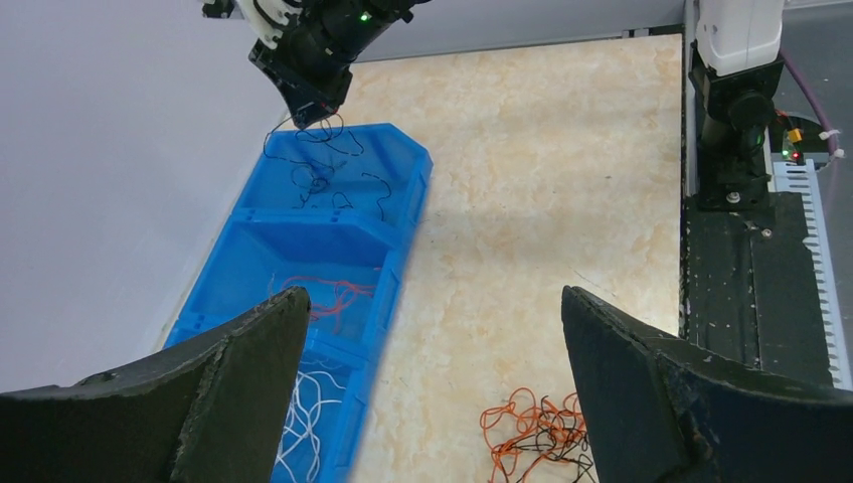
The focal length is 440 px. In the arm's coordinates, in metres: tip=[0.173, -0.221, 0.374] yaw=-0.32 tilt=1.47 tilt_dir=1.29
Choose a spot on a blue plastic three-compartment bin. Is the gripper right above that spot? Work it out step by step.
Blue plastic three-compartment bin: at (318, 231)
Going straight down, the gripper lands at: (559, 450)
Offset right in the picture: about -0.248 m
Offset up in the picture: about 0.252 m
Picture right, in the arm's axes = (cos(yaw), sin(yaw)) = (cos(-0.32), sin(-0.32)) = (0.949, -0.315)
Picture up, in the arm's axes = (-sin(yaw), cos(yaw)) = (0.315, 0.949)
Move = offset right * picture right + offset up * picture up = -0.248 * (0.949, -0.315) + 0.252 * (0.315, 0.949) = (-0.156, 0.317) m
Goal = tip + move = (0.173, -0.221) + (-0.156, 0.317) = (0.017, 0.096) m
Length of the move = sqrt((-0.156)^2 + 0.317^2) = 0.353 m
Lined up (within 0.02 m)? 0.353 >= 0.02, so no
